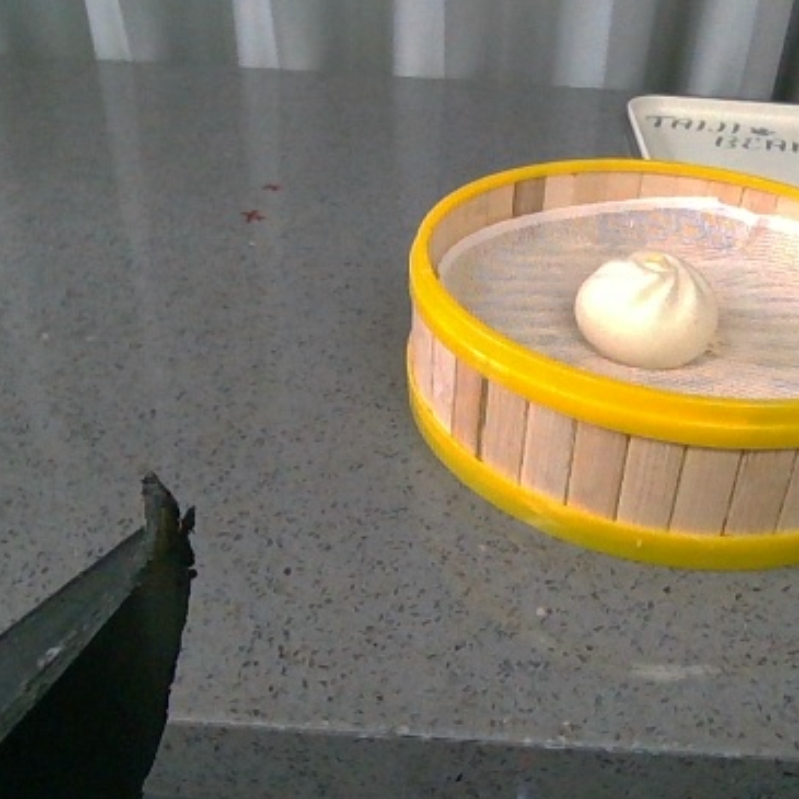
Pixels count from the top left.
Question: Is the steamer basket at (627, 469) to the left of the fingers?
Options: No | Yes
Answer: No

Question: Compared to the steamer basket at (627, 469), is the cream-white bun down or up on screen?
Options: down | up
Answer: up

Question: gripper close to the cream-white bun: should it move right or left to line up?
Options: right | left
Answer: right

